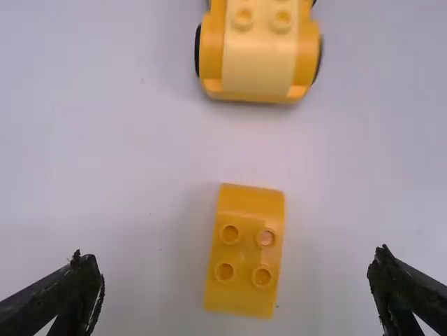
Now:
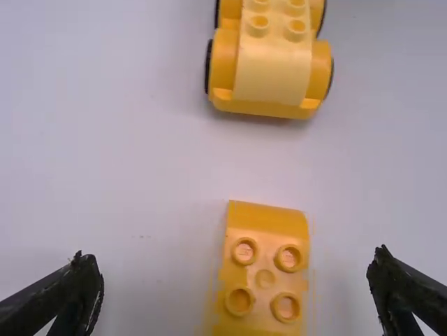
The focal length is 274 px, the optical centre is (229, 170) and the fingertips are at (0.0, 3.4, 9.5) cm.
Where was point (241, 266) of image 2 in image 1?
[226, 244]
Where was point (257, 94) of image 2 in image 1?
[244, 85]
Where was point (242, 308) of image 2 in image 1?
[226, 277]
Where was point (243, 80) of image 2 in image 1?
[229, 73]
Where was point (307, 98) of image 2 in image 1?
[294, 85]
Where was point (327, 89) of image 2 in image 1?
[314, 74]
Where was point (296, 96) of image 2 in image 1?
[282, 86]
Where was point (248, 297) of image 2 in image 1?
[232, 269]
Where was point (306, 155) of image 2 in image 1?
[294, 136]
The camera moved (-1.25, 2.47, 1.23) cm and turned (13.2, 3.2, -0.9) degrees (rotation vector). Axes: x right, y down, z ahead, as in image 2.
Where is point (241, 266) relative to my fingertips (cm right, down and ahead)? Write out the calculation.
In image 1: (226, 244)
Lens distortion: small
Corrected for the turn = (226, 244) rotated by (-13.2, -3.2, 0.9) degrees = (208, 318)
Shift in y = 318 − 266 = 52 px
Pixels from centre = 318 − 170 = 148 px
Depth = (focal length × move down − pixels from centre × move ahead) / shift = (274 × 2.47 − 148 × 1.23) / 52 = (676.78 − 182.04) / 52 = 494.74 / 52 = 9.5 cm
Right of the camera = (x − centre x) × depth / focal length = (241 − 229) × 9.5 / 274 = 0.4 cm
Down from the camera = (y − centre y) × depth / focal length = (266 − 170) × 9.5 / 274 = 3.3 cm
From the fingertips = (right, down, depth) − fingertips = (0.4, 3.3, 9.5) − (0.0, 3.4, 9.5) = (0.4, -0.1, 0.0) cm
Would the fingertips close on that exact spot? yes
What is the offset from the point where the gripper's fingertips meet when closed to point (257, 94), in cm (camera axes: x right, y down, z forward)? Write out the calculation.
In image 1: (244, 85)
Lens distortion: small
Corrected for the turn = (244, 85) rotated by (-13.2, -3.2, 0.9) degrees = (229, 151)
Shift in y = 151 − 94 = 57 px
Pixels from centre = 151 − 170 = -19 px
Depth = (focal length × move down − pixels from centre × move ahead) / shift = (274 × 2.47 − (-19) × 1.23) / 57 = (676.78 − (-23.37)) / 57 = 700.15 / 57 = 12.3 cm
Right of the camera = (x − centre x) × depth / focal length = (257 − 229) × 12.3 / 274 = 1.3 cm
Down from the camera = (y − centre y) × depth / focal length = (94 − 170) × 12.3 / 274 = -3.4 cm
From the fingertips = (right, down, depth) − fingertips = (1.3, -3.4, 12.3) − (0.0, 3.4, 9.5) = (1.3, -6.8, 2.8) cm
Would the fingertips close on that exact spot? no
